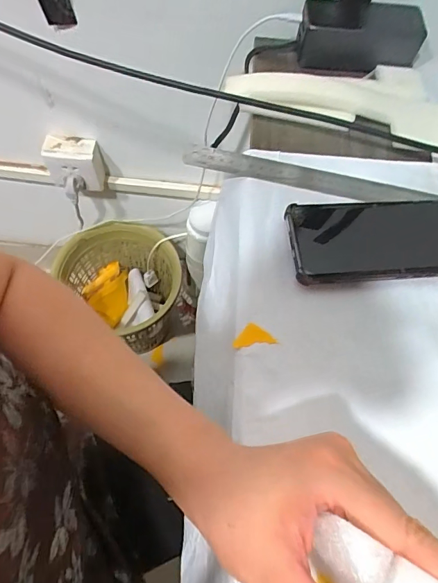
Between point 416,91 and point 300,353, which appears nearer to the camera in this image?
point 300,353

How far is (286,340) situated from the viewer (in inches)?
13.61

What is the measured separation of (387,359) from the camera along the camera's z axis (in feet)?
1.120

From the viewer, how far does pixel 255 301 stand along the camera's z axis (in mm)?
363

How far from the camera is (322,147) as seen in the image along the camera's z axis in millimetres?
434

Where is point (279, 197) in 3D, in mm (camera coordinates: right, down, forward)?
(57, -90, 401)

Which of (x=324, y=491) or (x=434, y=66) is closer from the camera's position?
(x=324, y=491)

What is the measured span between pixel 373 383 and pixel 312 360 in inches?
1.98

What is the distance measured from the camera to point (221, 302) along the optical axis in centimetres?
41.0

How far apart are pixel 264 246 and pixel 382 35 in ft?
0.923

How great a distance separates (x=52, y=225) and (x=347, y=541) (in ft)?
2.999

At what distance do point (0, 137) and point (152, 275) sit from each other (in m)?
0.421

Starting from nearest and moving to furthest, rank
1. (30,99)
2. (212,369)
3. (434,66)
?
(212,369)
(434,66)
(30,99)

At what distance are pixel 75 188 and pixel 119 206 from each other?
0.426 feet

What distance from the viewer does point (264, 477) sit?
0.674 feet

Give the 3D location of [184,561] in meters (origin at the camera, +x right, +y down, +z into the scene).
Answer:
(-0.028, 0.219, 0.342)

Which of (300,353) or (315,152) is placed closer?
(300,353)

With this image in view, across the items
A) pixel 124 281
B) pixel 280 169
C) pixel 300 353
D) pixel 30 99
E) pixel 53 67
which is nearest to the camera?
pixel 300 353

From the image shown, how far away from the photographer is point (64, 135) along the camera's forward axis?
71.8 cm

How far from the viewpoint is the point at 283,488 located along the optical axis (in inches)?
7.64

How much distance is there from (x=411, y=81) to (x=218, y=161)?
0.786 feet

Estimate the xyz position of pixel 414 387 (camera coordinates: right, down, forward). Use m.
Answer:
(0.155, 0.076, 0.335)

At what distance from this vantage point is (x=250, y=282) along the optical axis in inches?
14.84
